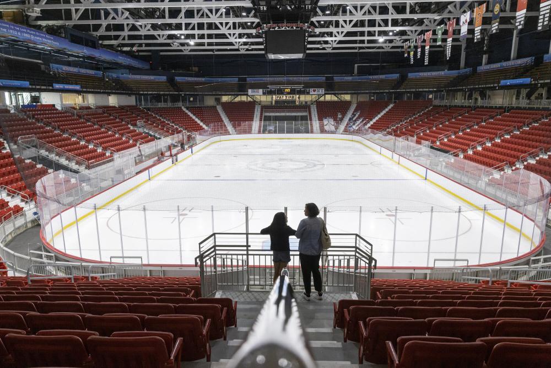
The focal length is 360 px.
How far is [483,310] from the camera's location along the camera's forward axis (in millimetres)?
3375

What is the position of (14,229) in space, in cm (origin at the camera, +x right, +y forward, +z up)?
(-850, 1169, -147)

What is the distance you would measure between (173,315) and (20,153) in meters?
17.7

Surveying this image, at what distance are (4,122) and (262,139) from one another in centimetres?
2105

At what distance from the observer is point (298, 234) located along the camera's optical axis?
15.5 ft

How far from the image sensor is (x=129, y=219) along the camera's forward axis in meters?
12.1

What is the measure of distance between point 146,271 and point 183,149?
1765 centimetres

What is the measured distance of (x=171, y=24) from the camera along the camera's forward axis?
30.6 meters

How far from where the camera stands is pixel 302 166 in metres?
21.9

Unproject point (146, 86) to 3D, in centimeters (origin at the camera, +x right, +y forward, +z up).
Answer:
(-1370, 3809, 1034)

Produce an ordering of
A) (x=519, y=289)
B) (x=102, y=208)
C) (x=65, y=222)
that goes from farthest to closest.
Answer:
(x=65, y=222) → (x=102, y=208) → (x=519, y=289)

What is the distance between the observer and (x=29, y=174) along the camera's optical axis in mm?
15773

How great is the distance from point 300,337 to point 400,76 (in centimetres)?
4405

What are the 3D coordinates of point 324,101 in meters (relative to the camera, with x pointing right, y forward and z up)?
(6.14, 44.75, 10.22)

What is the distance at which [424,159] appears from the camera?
1822 centimetres

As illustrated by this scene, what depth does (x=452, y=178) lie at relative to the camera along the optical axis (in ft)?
50.6

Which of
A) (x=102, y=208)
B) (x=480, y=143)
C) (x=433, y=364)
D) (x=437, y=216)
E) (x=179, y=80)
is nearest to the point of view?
(x=433, y=364)

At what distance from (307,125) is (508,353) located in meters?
31.7

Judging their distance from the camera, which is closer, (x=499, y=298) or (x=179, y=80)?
(x=499, y=298)

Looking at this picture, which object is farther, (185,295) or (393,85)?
(393,85)

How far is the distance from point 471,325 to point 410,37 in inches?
1256

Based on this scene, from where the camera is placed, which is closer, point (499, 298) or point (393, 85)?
point (499, 298)

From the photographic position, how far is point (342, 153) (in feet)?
86.7
